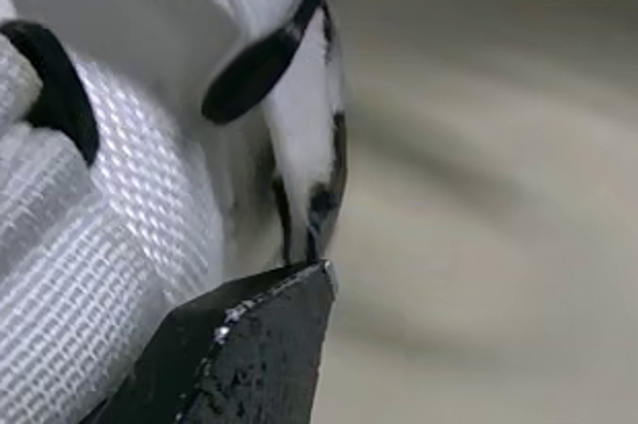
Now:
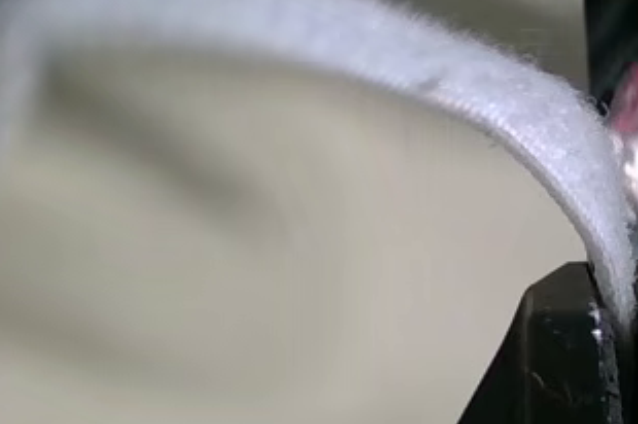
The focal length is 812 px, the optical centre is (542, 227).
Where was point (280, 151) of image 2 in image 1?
[549, 164]
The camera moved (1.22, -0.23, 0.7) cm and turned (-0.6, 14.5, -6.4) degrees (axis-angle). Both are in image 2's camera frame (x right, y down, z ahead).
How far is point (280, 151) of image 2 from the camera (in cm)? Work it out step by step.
In image 1: (549, 164)
Lens distortion: small
Corrected for the turn = (549, 164) rotated by (0.6, -14.5, 6.4) degrees = (348, 143)
Parallax in x = 348 - 280 = 68 px
Pixels from centre = 348 - 542 = -194 px
Depth = (focal length * move right - pixels from centre * move ahead) / parallax = (812 * 1.22 - (-194) * 0.7) / 68 = (990.64 - (-135.8)) / 68 = 1126.44 / 68 = 16.6 cm
